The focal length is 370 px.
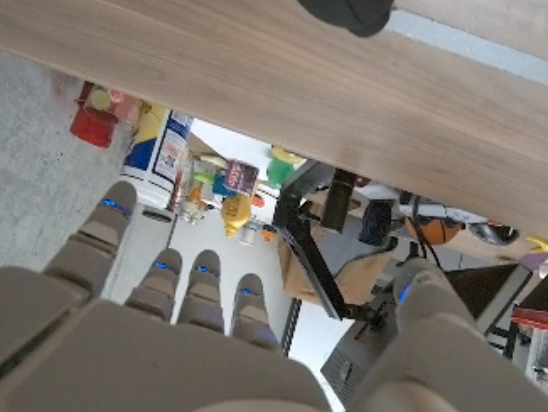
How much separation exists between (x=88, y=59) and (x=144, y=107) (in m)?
0.35

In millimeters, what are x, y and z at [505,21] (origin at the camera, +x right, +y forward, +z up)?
(123, 208, 90)

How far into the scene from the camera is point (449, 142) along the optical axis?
34.0cm

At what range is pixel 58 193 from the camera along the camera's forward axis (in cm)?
82.2

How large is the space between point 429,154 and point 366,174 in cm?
10.3

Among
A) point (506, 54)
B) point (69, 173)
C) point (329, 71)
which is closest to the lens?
point (506, 54)

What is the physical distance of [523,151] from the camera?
12.49 inches

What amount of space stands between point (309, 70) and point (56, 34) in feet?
0.84

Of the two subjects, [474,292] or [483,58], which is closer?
[483,58]

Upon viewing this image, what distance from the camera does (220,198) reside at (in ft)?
4.09

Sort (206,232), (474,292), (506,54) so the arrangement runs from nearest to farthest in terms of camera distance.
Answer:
1. (506,54)
2. (474,292)
3. (206,232)

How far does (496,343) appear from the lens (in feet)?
6.32

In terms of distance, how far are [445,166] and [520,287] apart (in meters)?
0.33

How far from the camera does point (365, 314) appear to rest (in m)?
0.81

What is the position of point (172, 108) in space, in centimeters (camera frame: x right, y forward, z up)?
(-12.3, 46.6, 10.7)

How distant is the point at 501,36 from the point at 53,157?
799mm

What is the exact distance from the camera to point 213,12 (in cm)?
27.8

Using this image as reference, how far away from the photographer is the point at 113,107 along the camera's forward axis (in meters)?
0.70

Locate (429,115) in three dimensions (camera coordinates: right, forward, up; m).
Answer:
(0.126, 0.310, 0.066)

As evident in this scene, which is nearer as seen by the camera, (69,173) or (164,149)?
(164,149)

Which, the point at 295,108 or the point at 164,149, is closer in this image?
the point at 295,108

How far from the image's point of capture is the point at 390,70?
10.79 inches

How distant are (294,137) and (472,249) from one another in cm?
97.4
